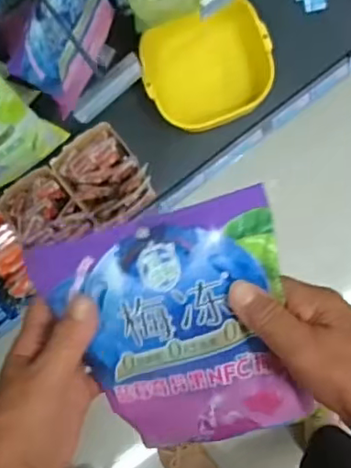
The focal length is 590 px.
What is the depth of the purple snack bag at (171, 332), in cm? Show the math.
Edges: (28, 276), (271, 209)
Actual size ≈ 17.7 cm
Size in pixels = √((271 - 28)² + (276 - 209)²) = 252 px
Distance from the camera = focal length × actual size / size in pixels = 590 × 17.7 / 252 = 41.4 cm
